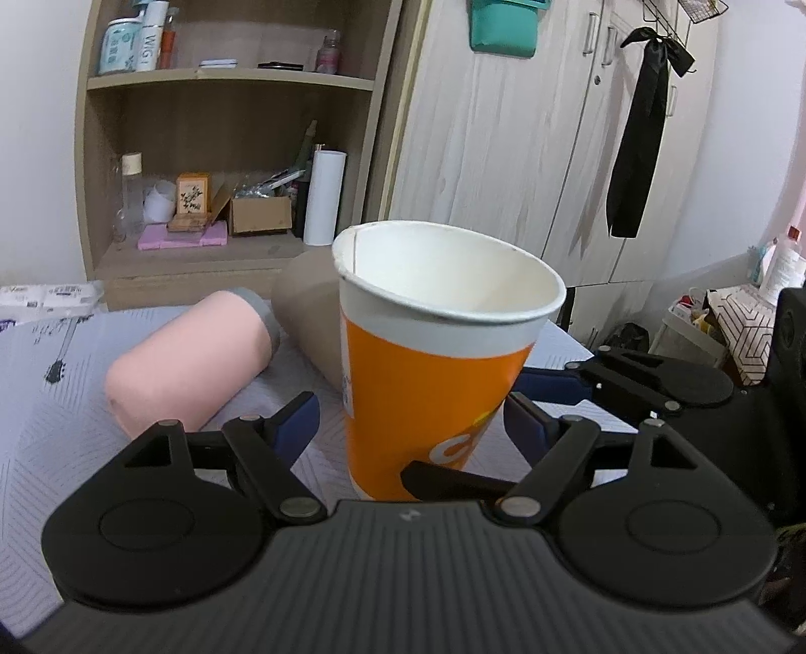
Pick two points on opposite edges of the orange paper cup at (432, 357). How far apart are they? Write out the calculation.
Physical size: about 6.6 cm
Opposite edges: (342, 364), (529, 351)
Size in pixels = sqrt((529 - 342)^2 + (364 - 351)^2) = 187 px
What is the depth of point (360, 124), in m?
0.57
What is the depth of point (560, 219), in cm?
75.7
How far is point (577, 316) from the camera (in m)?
1.01
